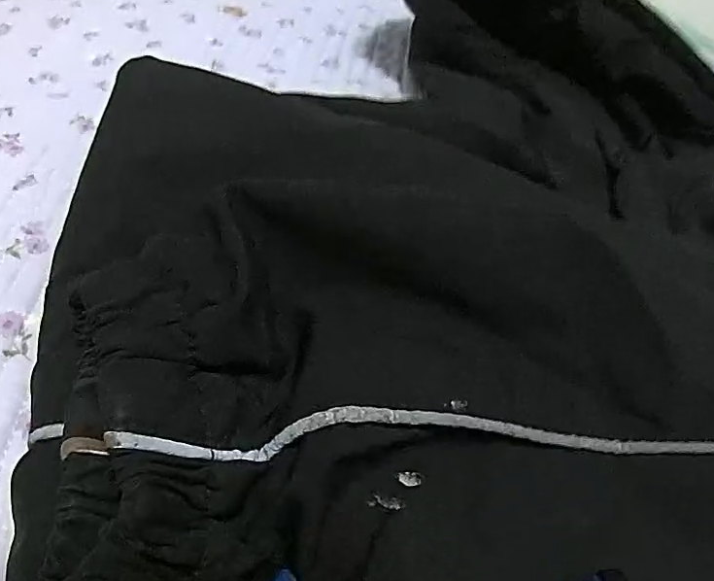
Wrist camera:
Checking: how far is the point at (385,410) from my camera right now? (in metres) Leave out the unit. 0.137
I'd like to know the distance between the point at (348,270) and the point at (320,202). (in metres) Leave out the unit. 0.021
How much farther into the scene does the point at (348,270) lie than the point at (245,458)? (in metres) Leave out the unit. 0.035
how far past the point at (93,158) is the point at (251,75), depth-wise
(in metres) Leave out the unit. 0.162
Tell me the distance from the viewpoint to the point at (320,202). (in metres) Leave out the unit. 0.163
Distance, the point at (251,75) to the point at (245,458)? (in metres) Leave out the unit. 0.281
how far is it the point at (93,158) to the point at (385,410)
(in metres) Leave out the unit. 0.131
